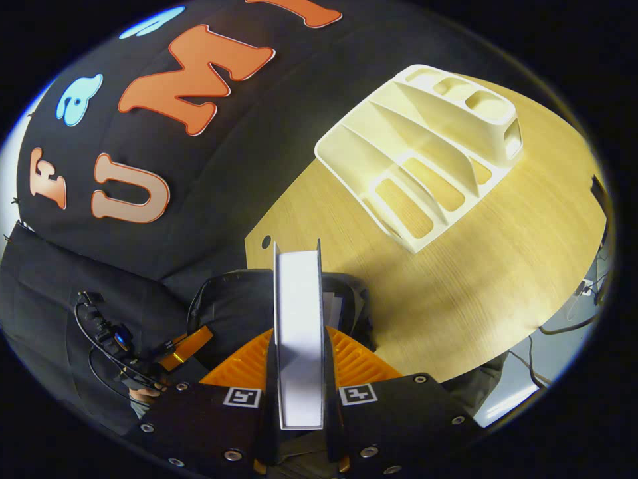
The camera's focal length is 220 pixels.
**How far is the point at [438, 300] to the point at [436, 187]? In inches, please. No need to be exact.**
roughly 9 in

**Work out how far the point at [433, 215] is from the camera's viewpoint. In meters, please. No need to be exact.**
The camera is 0.35 m from the point at [433, 215].

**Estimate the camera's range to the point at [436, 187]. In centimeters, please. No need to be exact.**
The camera is 36 cm from the point at [436, 187].

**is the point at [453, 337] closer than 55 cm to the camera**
yes

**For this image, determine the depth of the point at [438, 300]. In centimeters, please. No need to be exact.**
The point at [438, 300] sits about 30 cm away.

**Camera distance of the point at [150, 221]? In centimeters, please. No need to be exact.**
Approximately 60 cm.

